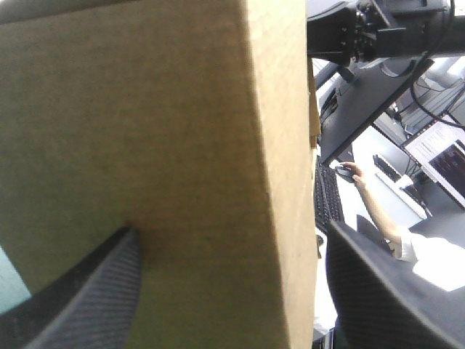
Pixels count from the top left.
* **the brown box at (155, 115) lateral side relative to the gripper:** left
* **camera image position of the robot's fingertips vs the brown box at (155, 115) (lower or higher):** lower
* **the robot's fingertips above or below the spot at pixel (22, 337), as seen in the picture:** above
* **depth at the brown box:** 10cm
